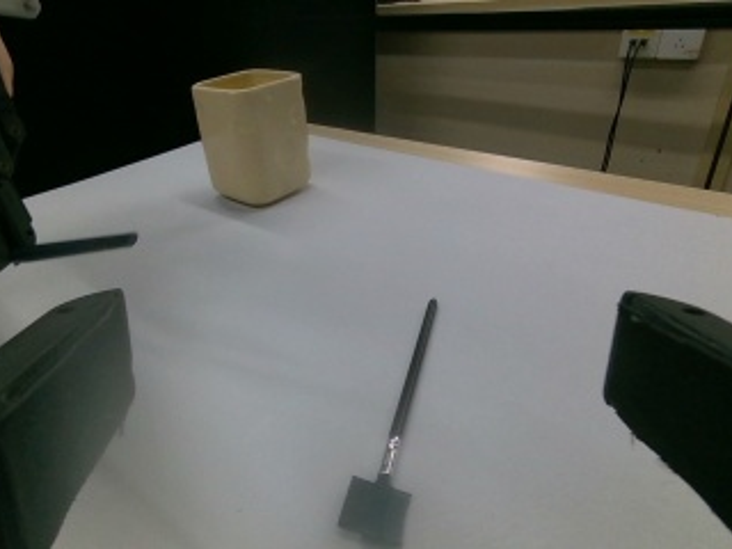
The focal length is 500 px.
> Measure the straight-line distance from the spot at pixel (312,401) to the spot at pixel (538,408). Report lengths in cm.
11.1
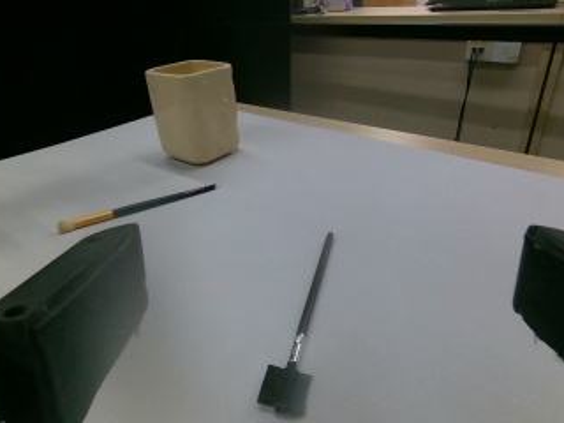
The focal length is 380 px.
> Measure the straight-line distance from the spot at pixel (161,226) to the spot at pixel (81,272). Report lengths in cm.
30.2
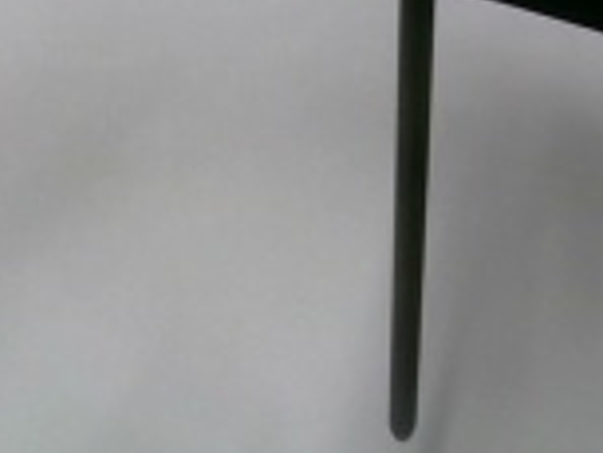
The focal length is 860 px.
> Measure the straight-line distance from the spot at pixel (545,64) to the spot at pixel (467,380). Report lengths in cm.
24.3
